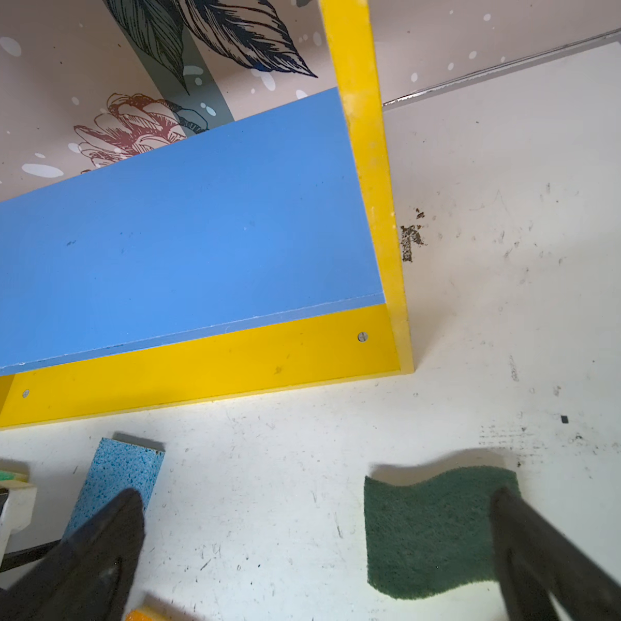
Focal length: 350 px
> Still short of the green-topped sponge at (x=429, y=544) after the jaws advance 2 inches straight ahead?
Yep.
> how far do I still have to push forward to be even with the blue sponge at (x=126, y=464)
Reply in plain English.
Still 7.4 inches.
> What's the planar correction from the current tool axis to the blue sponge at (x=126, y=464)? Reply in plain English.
The sideways and vertical offset from the gripper's axis to the blue sponge at (x=126, y=464) is 7.4 inches left and 8.1 inches down.
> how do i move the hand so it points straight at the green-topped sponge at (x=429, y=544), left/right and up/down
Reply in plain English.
3.2 inches right and 6.3 inches down should do it.
